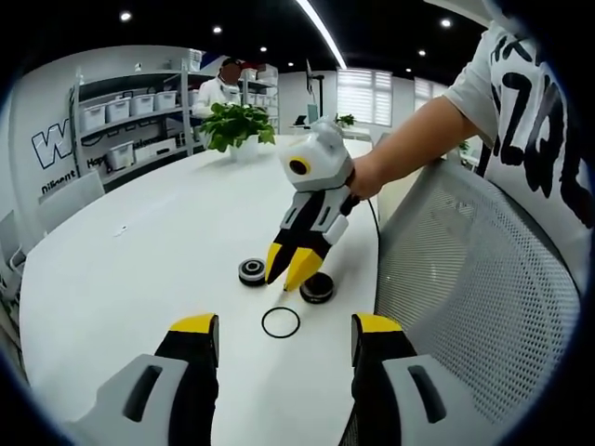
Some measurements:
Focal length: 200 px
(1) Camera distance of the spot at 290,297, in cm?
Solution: roughly 24.3 cm
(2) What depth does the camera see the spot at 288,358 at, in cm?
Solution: roughly 17.2 cm
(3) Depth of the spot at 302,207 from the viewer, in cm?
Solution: roughly 24.9 cm
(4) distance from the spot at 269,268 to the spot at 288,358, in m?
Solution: roughly 0.105 m
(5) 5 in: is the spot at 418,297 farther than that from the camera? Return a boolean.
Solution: true
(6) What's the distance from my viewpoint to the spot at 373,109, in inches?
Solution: roughly 170.6 in
